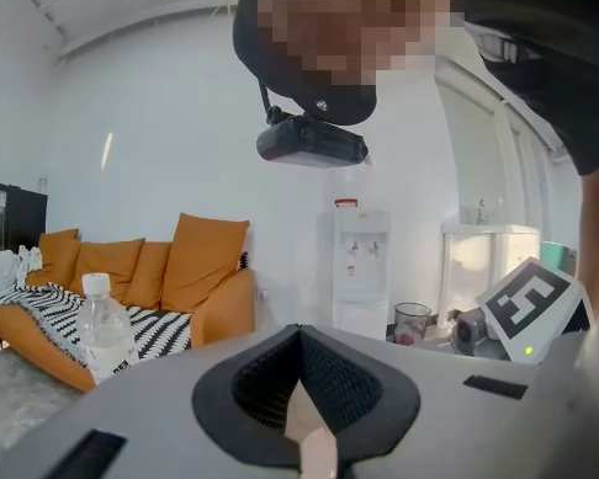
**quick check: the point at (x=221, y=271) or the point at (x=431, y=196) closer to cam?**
point at (x=221, y=271)

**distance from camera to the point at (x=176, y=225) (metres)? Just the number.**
1.022

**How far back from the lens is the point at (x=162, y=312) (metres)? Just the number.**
0.715

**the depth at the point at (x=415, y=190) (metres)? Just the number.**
1.292

